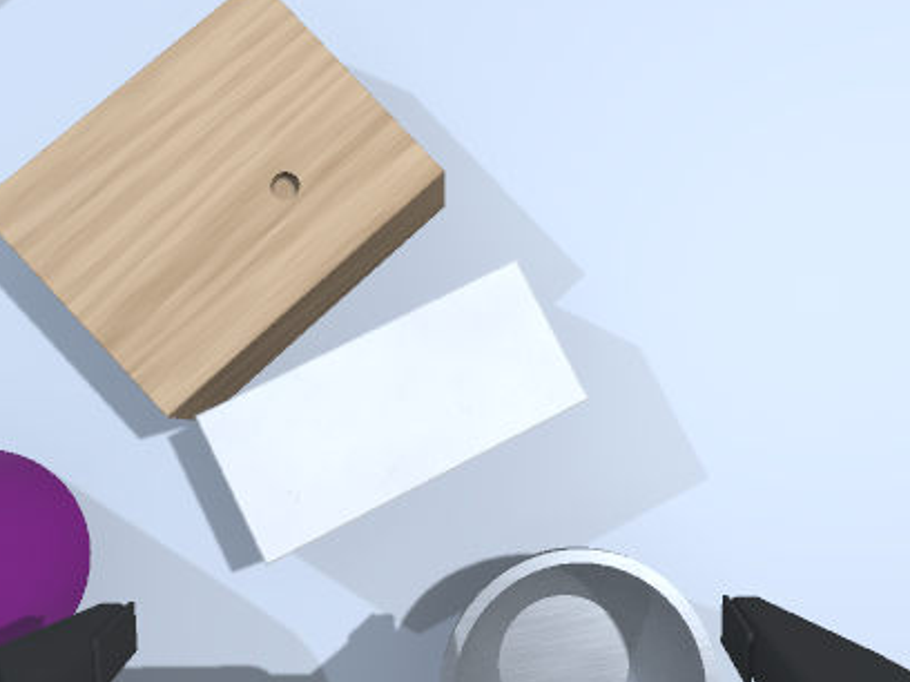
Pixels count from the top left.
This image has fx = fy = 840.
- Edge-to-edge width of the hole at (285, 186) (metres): 0.010
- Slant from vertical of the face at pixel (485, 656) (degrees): 41
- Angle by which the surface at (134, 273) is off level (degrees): 0
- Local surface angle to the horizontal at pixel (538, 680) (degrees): 0
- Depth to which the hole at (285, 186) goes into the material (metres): 0.005
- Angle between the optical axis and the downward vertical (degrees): 7
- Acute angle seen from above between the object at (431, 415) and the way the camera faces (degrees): 59
